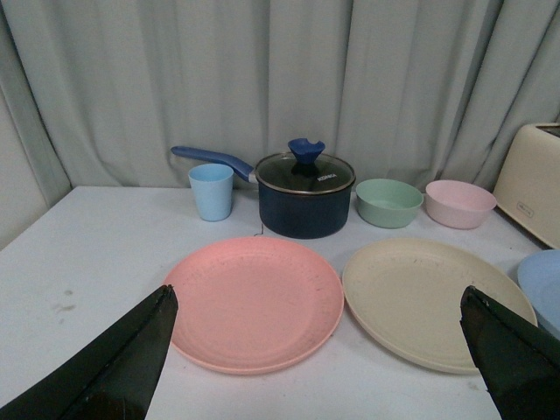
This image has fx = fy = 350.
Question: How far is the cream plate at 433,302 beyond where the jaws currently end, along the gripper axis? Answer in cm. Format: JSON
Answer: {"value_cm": 25.4}

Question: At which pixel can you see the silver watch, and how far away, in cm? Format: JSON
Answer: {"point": null, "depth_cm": null}

